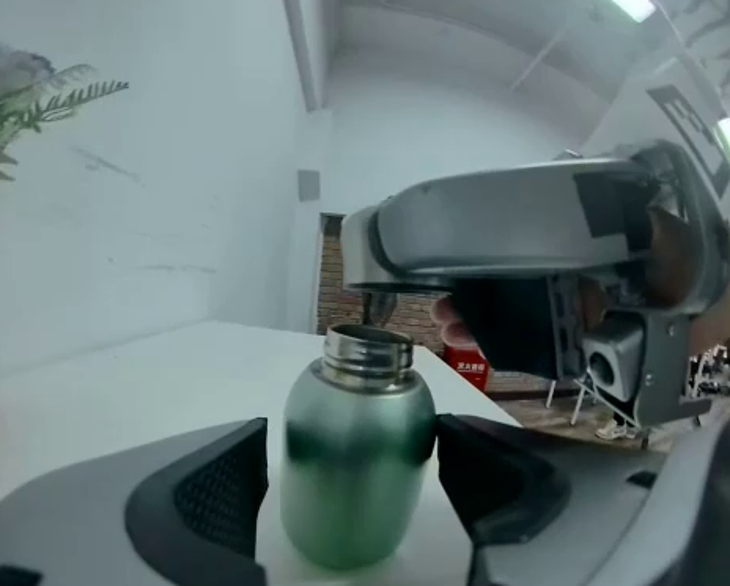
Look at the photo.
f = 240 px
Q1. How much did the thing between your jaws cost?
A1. I can't tell its price from the image.

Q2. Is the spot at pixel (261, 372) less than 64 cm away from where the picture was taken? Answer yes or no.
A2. yes

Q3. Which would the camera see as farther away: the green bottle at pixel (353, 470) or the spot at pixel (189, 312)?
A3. the spot at pixel (189, 312)

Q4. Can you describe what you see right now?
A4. My gripper's jaws are around an open green metallic bottle on a white table, while another gripper device reaches in from the right in a room with white walls.

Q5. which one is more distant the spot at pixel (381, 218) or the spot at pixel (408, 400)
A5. the spot at pixel (408, 400)

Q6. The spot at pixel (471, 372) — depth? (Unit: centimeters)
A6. 172.8 cm

